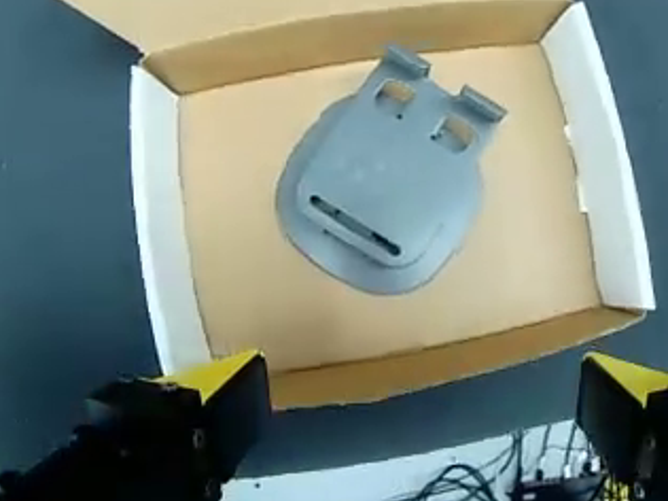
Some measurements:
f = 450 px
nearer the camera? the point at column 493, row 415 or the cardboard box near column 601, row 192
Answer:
The cardboard box near column 601, row 192.
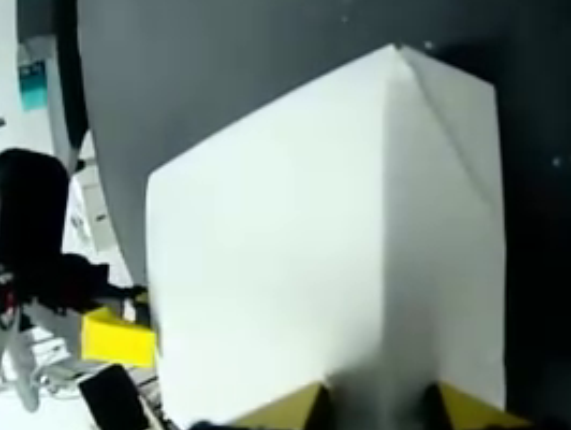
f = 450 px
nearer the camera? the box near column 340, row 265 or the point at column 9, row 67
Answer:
The box near column 340, row 265.
